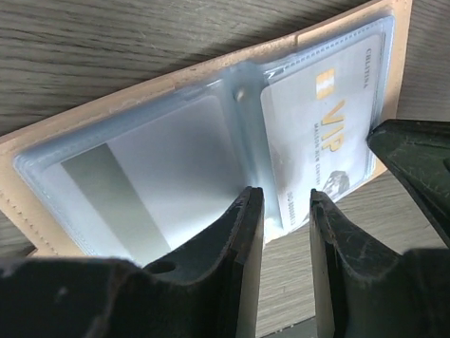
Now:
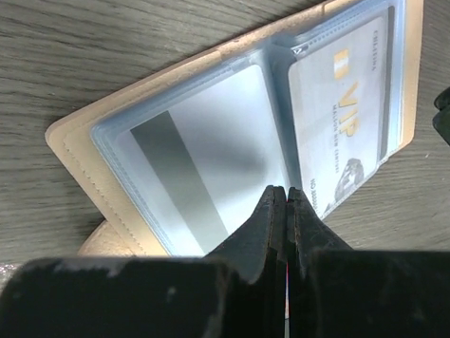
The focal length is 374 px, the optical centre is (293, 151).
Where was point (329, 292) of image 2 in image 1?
on the gripper
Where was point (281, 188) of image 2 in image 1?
moved
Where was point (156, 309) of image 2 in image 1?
on the gripper
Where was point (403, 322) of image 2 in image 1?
on the gripper
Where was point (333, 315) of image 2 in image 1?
on the gripper
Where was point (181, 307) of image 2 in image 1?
on the gripper
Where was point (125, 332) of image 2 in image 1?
on the gripper
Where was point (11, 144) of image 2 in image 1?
out of view
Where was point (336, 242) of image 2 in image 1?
on the gripper
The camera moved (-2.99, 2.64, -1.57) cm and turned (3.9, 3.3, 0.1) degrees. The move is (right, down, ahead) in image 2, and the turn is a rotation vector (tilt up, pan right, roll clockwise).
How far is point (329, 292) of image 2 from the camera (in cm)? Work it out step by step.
Match in image 1: it moves with the camera, so can't triangulate
Depth ≈ 3.2 cm
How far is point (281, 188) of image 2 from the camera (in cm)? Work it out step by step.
Match in image 1: it moved, so can't triangulate
Depth ≈ 14.3 cm
